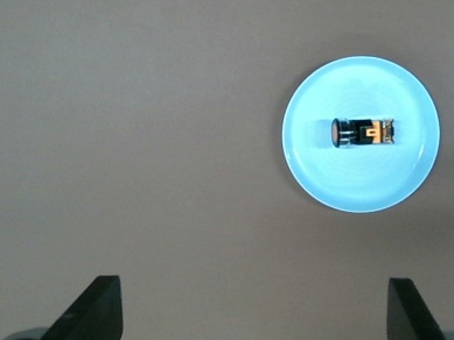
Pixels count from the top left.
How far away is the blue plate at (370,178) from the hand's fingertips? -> 0.402 m.
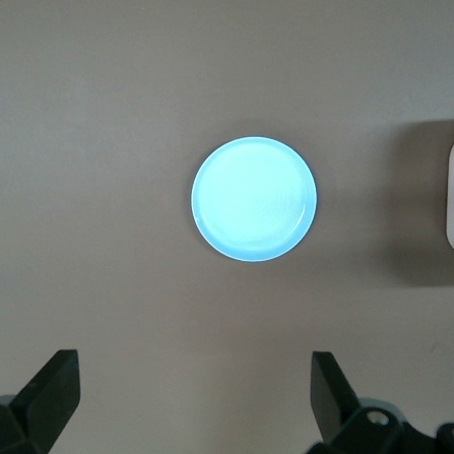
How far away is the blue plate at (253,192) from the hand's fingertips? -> 0.449 m.
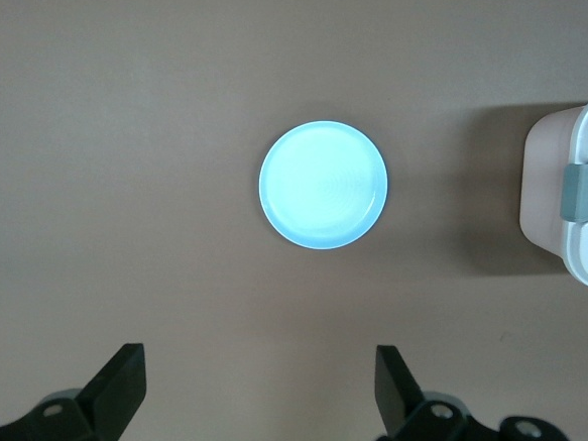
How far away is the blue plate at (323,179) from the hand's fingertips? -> 0.434 m.
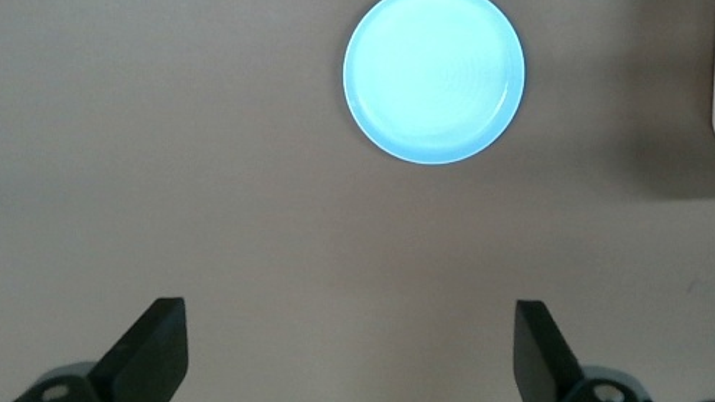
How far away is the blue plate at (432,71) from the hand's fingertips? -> 0.437 m.
